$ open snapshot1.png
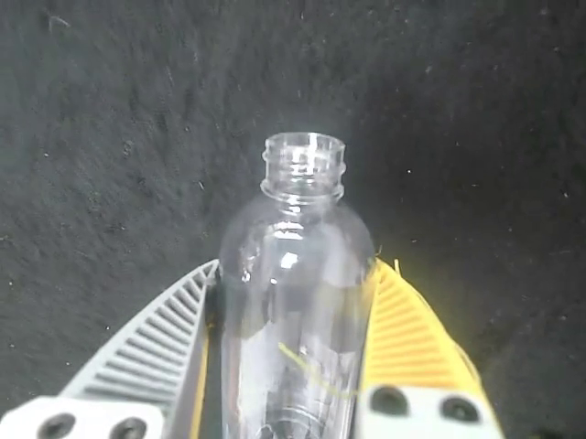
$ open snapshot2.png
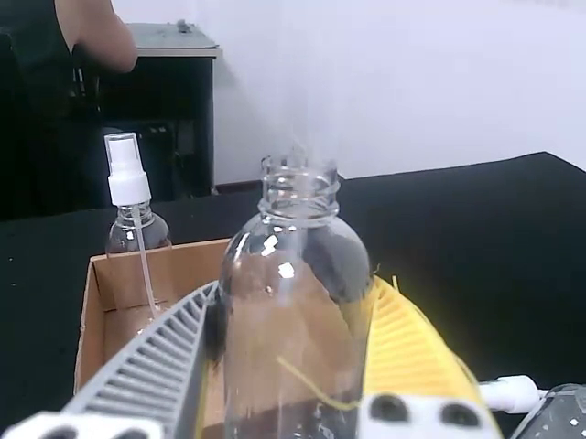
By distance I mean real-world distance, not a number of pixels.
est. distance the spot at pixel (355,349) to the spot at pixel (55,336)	28 cm
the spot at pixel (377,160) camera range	113 cm
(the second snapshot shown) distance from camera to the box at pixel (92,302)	29 cm
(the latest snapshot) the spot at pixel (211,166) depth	178 cm
